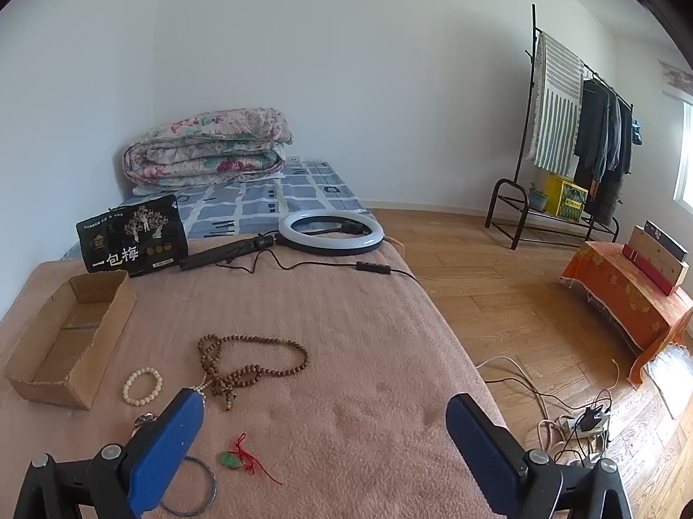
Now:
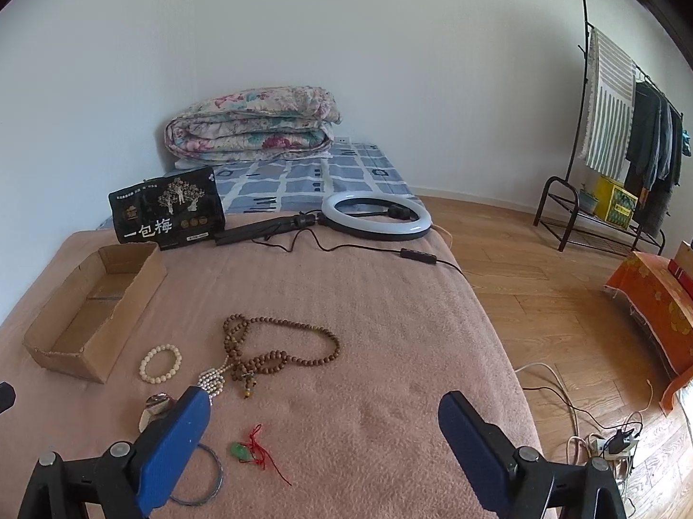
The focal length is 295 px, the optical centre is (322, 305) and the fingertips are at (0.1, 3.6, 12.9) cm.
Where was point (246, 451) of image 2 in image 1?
[235, 459]
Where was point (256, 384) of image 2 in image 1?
[236, 397]
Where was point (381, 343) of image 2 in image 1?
[346, 350]
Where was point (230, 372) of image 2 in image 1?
[210, 388]
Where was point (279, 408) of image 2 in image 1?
[259, 417]
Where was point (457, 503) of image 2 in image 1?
[436, 484]
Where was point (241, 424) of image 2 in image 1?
[227, 435]
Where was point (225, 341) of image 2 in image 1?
[201, 360]
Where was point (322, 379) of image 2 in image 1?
[295, 387]
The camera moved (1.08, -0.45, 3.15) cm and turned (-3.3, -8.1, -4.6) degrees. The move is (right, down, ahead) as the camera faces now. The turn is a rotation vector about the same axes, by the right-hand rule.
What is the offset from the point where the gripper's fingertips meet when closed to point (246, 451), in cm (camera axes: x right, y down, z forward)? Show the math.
Same point in image 1: (235, 459)
Lens distortion: too large to triangulate
Estimated depth ≈ 25.7 cm
Right of the camera ≈ -7.5 cm
Down from the camera ≈ 14.3 cm
From the fingertips = (right, down, depth) − fingertips = (-7.5, 14.3, 25.7) − (0.1, 3.6, 12.9) = (-7.6, 10.7, 12.8) cm
Between the fingers? no
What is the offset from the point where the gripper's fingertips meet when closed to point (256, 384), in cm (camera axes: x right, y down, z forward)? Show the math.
Same point in image 1: (236, 397)
Lens distortion: too large to triangulate
Estimated depth ≈ 30.1 cm
Right of the camera ≈ -7.1 cm
Down from the camera ≈ 8.4 cm
From the fingertips = (right, down, depth) − fingertips = (-7.1, 8.4, 30.1) − (0.1, 3.6, 12.9) = (-7.2, 4.8, 17.2) cm
Between the fingers? no
